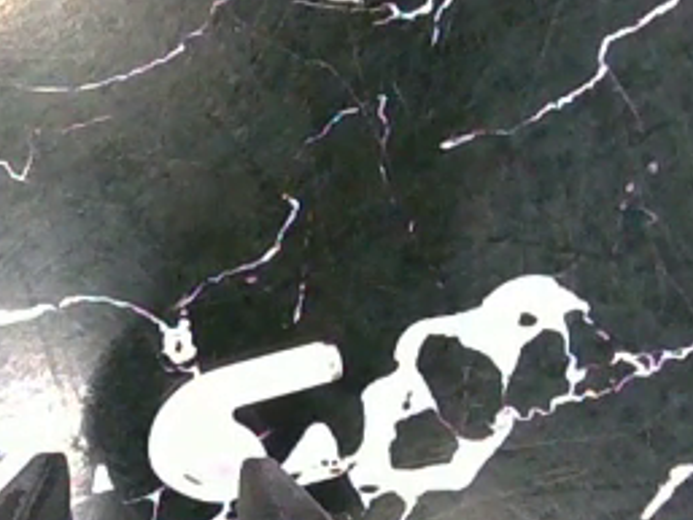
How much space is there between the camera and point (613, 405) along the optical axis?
0.549 ft

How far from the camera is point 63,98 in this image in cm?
15.6

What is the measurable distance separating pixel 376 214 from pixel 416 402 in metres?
0.030

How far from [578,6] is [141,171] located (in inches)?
2.63

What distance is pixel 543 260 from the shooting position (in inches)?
6.46

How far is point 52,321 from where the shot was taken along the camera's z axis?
15.9cm

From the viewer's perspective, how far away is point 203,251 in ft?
0.525

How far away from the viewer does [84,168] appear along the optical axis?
157 mm

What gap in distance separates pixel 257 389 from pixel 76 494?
1.33 inches

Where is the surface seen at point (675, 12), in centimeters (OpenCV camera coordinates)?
(4.5, -3.5, 16.2)

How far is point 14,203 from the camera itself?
0.515ft

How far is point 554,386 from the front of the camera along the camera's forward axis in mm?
166

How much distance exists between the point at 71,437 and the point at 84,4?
6.6 centimetres

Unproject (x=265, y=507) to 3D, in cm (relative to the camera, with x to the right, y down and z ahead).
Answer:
(-0.9, 2.8, 11.9)

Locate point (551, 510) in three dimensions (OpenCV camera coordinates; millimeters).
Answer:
(31, 39, 169)

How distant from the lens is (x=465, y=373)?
0.542 ft

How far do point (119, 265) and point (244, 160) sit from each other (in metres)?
0.025
